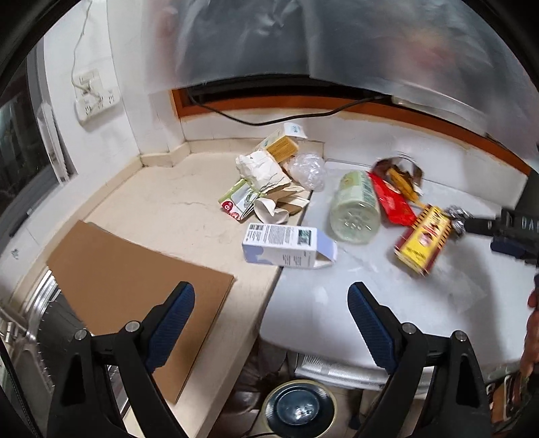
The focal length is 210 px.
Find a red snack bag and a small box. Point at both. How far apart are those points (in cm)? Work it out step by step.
Red snack bag: at (397, 210), depth ≈ 27.3 cm
Small box: at (279, 245), depth ≈ 23.1 cm
Offset across the image ≈ 19.0 cm
Depth offset = 27.3 - 23.1 = 4.2 cm
Straight-line distance = sqrt(offset across the image^2 + depth offset^2) = sqrt(19.0^2 + 4.2^2) = 19.5 cm
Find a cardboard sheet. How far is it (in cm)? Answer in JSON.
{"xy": [111, 280], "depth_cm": 24.7}
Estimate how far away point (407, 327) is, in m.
0.07
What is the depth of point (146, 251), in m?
0.28
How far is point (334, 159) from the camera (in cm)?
44.1
